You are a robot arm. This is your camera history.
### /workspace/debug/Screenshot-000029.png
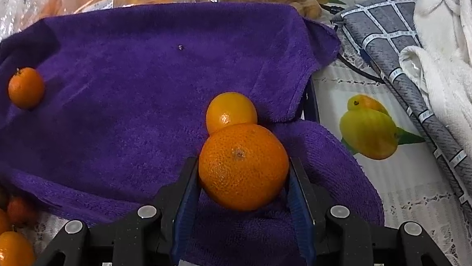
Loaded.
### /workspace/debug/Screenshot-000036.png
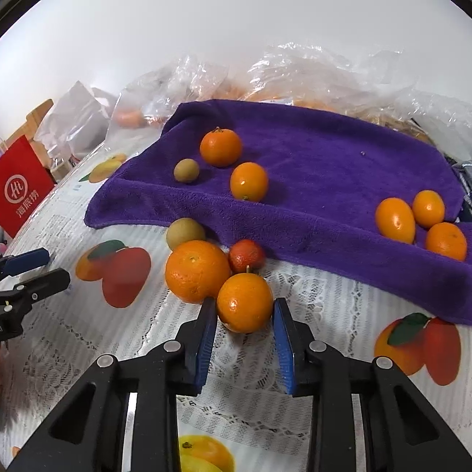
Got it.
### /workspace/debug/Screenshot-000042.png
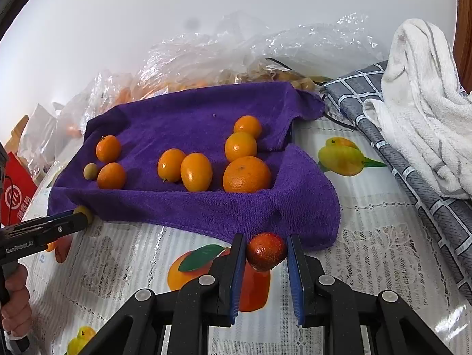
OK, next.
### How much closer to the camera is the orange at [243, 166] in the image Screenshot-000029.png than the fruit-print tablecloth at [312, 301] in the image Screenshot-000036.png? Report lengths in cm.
3.5

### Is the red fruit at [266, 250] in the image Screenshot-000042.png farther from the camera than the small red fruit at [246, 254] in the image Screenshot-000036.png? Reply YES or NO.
NO.

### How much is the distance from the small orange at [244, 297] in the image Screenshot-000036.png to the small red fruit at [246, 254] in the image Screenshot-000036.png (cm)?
3.4

